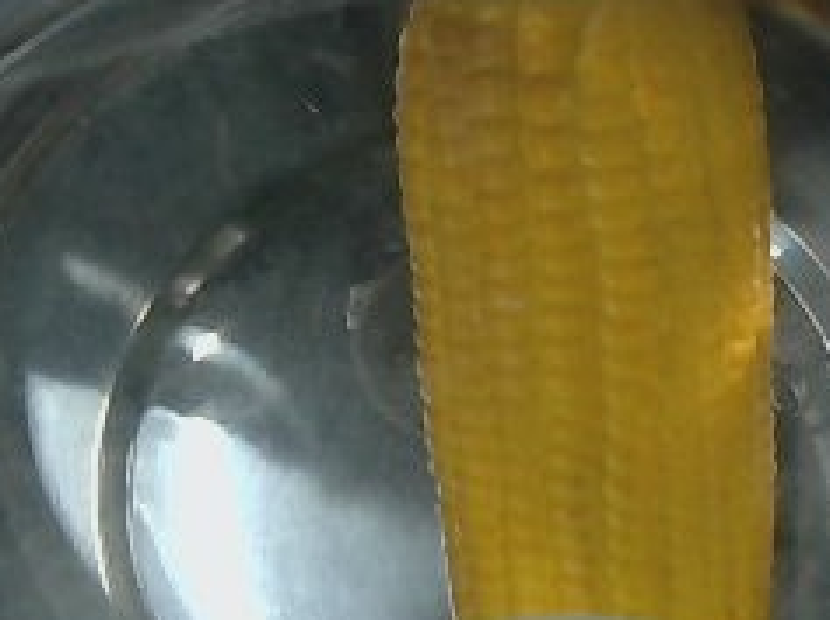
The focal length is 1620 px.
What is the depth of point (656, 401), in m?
0.214
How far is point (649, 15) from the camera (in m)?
0.204
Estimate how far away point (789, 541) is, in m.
0.286
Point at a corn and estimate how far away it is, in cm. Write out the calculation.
Location: (579, 85)
Endpoints: (416, 308), (773, 297)
Apparent size = √((773 − 416)² + (308 − 297)²) = 357 px
Real size ≈ 4.9 cm
Distance = focal length × real size ÷ apparent size = 1620 × 4.9 ÷ 357 = 22.2 cm
